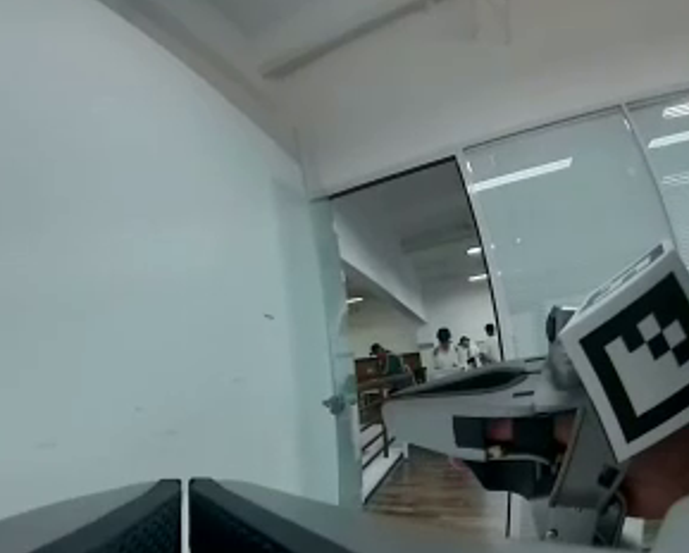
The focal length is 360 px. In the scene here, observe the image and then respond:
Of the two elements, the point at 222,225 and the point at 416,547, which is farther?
the point at 222,225

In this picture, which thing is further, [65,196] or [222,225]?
[222,225]

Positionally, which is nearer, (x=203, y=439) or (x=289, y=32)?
(x=203, y=439)

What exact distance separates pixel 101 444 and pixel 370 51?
9.894 ft

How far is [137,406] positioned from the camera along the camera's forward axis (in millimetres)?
773

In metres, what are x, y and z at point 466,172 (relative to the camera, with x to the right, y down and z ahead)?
(0.758, -0.621, 2.335)

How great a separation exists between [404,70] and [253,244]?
1896 mm

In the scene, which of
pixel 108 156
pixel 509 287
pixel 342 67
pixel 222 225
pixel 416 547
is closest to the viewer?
pixel 416 547

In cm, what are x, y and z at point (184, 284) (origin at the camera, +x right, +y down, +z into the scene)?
(-48.9, 2.1, 105.4)

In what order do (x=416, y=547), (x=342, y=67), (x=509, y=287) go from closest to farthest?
(x=416, y=547)
(x=509, y=287)
(x=342, y=67)

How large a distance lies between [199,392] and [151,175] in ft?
2.346

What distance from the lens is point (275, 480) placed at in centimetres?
132.5

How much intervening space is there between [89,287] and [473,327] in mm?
4328

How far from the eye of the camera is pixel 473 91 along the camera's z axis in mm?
2429

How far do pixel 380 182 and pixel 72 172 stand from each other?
2.088m

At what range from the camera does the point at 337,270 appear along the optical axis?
90.34 inches

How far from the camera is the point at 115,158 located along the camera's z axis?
874 mm

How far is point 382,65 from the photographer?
2636mm

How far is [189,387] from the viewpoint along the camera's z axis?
978 millimetres

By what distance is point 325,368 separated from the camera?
1.986 m

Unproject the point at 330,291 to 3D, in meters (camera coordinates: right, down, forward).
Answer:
(-0.082, 0.091, 2.224)

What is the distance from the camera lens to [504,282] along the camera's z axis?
7.148 feet

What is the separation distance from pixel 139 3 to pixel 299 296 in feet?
5.637
